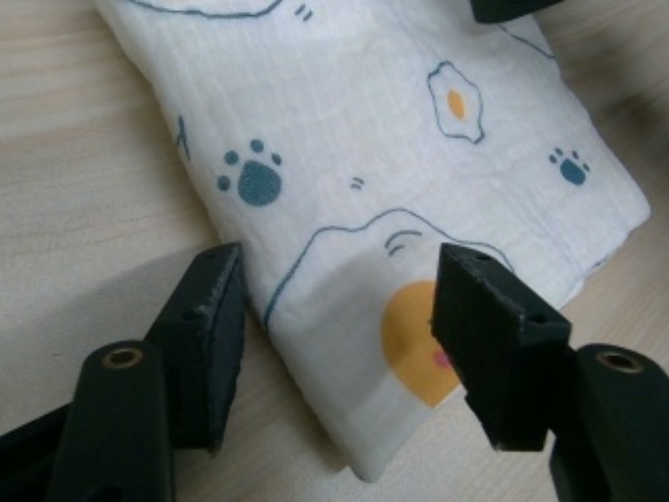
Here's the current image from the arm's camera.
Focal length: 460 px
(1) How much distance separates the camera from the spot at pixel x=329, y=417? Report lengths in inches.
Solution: 4.1
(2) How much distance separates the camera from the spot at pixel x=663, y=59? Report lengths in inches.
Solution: 10.3
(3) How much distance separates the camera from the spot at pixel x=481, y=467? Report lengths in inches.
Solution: 4.9
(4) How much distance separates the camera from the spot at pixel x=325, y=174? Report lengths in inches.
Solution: 4.6
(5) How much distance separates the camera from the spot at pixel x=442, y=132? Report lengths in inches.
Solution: 5.6
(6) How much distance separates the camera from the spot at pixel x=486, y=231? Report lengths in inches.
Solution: 5.4
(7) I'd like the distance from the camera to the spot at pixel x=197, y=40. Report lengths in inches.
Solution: 4.2
